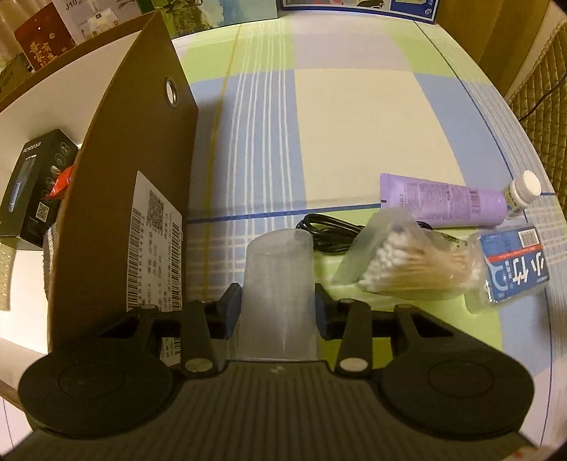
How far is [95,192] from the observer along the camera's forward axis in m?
0.08

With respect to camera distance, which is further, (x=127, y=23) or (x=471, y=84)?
(x=471, y=84)

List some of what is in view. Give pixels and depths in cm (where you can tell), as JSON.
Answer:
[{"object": "black cable", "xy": [330, 231]}, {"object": "frosted translucent plastic case", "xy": [280, 270], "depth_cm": 13.0}, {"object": "small white-capped bottle", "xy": [523, 190]}, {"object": "black carton", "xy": [32, 188]}, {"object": "red packet", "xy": [62, 181], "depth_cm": 16.5}, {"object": "brown cardboard box", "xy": [141, 160], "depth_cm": 12.3}]

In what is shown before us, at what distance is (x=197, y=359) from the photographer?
6.2 centimetres

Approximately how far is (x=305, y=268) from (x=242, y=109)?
6.91 inches

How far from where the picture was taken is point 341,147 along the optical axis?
0.688ft

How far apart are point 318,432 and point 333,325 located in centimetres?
5.6

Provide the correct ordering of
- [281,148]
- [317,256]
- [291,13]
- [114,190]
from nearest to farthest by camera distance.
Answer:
[114,190], [317,256], [281,148], [291,13]

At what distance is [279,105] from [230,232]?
132 mm

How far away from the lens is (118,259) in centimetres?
9.6

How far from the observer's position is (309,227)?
0.17 metres

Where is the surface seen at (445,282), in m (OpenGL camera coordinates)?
(0.100, -0.034, -0.130)

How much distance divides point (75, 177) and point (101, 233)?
24mm

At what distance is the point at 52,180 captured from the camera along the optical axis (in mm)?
197

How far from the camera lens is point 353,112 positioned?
22.4 cm

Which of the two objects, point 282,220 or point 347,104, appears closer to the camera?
point 282,220

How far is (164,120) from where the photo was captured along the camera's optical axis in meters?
0.15

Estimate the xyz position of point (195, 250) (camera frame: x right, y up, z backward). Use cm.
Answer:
(-5.9, -1.9, -18.5)
